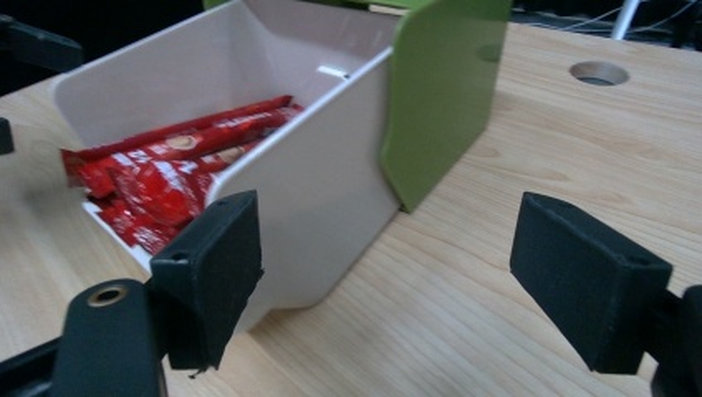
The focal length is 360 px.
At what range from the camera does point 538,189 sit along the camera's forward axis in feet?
0.81

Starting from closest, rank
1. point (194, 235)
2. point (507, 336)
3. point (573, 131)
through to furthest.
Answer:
point (194, 235)
point (507, 336)
point (573, 131)

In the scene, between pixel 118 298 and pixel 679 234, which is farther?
pixel 679 234

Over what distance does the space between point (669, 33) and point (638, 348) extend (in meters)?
2.17

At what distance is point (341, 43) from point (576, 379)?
20.7 centimetres

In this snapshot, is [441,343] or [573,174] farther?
[573,174]

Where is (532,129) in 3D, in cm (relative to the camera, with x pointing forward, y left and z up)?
(29.3, -14.9, 5.6)

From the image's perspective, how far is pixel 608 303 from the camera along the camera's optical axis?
0.07 m

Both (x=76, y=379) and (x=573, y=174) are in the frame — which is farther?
(x=573, y=174)

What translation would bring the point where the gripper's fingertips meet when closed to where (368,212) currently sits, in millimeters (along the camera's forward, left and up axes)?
(90, -1, -2)

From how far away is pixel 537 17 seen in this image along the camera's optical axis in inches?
74.99

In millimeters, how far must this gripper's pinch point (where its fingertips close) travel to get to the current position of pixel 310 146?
44

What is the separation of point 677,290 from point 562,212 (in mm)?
164

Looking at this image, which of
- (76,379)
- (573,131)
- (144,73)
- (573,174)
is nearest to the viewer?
(76,379)

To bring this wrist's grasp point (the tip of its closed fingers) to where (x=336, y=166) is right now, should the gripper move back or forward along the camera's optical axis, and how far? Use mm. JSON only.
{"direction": "forward", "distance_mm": 46}

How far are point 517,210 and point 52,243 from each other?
1.060 ft

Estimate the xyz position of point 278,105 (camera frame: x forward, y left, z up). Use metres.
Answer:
(0.260, 0.052, 0.067)

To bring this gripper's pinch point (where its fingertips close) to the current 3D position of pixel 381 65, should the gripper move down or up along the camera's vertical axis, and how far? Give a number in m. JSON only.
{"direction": "up", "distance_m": 0.062}

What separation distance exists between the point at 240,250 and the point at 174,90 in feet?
0.58

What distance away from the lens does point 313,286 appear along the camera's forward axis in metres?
0.19

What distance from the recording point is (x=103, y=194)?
6.88 inches

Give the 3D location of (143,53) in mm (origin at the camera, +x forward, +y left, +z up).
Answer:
(197, 114, 80)

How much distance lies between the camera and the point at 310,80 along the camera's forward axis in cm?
24.3

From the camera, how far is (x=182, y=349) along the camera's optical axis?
0.218 feet

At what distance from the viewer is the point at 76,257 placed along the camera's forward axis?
0.796ft

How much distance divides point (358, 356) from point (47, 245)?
0.774ft

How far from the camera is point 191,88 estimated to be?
22.6cm
